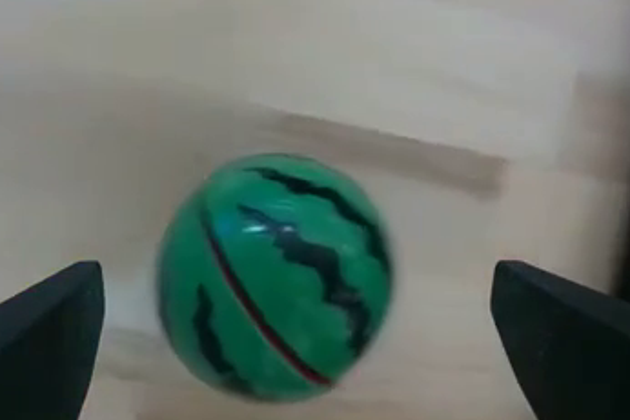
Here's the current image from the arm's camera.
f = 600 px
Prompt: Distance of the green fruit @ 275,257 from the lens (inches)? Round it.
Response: 5 in

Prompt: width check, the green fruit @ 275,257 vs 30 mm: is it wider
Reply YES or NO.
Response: YES

